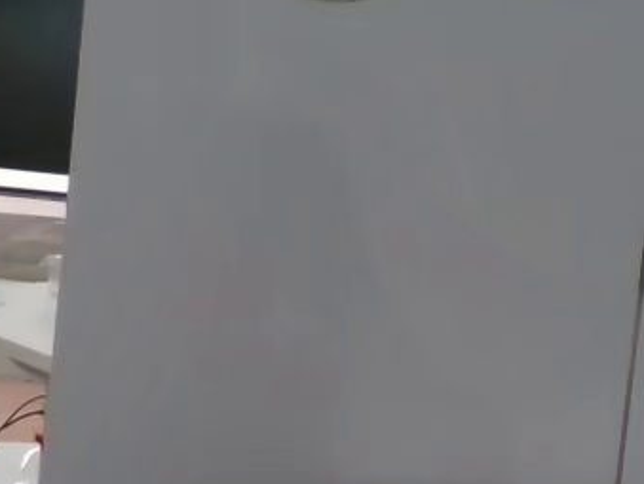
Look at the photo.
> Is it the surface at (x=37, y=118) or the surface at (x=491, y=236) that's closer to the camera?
The surface at (x=491, y=236).
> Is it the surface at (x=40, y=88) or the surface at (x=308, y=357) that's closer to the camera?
The surface at (x=308, y=357).
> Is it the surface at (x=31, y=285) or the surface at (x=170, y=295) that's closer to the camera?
The surface at (x=170, y=295).
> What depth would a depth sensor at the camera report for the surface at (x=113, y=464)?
76.6cm.
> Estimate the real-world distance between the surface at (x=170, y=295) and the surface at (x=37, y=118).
338.9cm.
